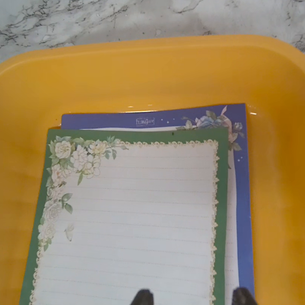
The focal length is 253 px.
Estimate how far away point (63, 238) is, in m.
0.216
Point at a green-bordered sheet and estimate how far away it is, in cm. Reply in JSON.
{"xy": [132, 235], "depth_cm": 20.8}
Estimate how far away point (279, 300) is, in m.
0.184
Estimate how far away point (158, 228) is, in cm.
20.6
